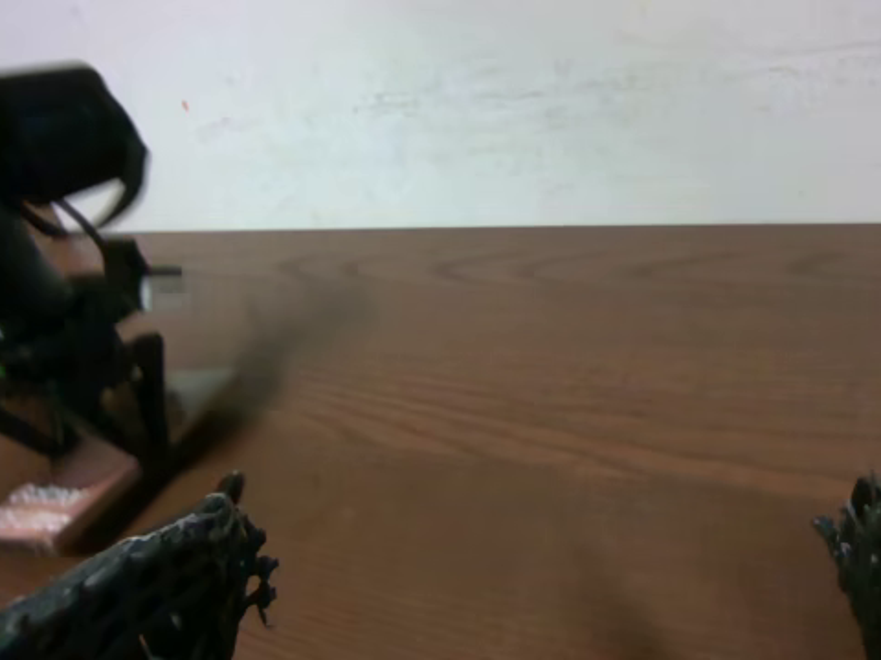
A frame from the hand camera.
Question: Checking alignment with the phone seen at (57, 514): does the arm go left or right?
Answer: left

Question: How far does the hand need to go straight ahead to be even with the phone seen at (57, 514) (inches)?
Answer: 7.0 in

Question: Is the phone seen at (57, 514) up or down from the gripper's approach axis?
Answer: down

